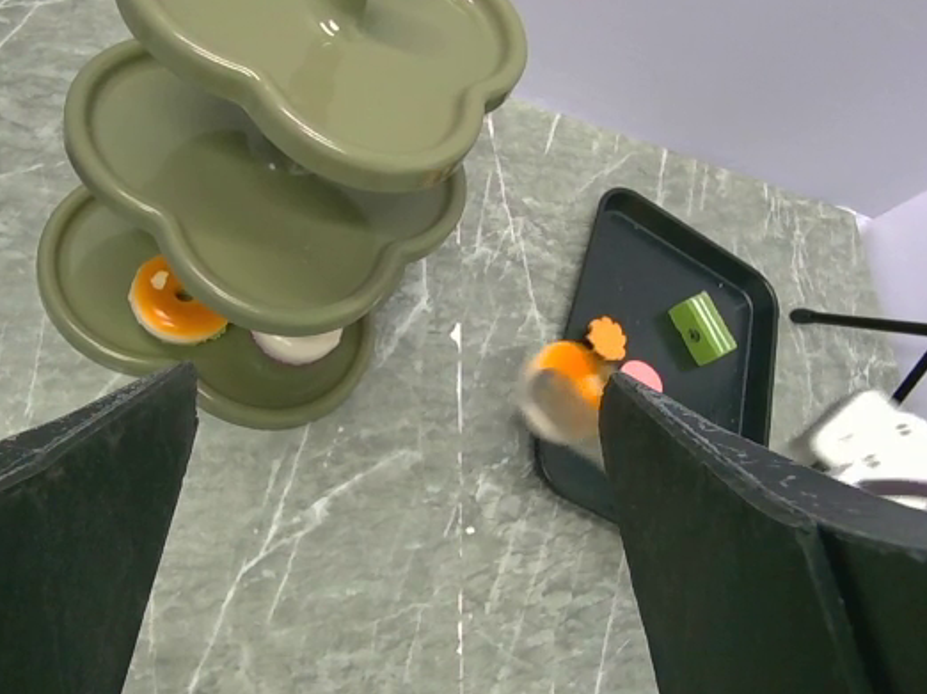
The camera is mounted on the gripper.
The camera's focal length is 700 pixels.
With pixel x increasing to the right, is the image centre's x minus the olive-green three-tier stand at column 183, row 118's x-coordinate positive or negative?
positive

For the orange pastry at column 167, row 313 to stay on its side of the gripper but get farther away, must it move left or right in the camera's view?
left

